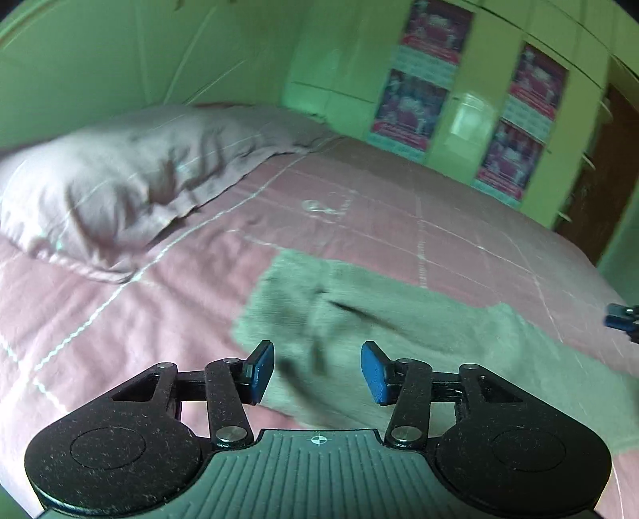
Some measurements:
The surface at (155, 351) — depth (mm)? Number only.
196
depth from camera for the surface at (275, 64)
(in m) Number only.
1.310
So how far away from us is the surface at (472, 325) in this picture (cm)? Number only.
31.3
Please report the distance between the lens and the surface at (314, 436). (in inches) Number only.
2.5
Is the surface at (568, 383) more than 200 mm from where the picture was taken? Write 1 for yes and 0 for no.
1
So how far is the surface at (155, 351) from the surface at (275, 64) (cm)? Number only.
165.4
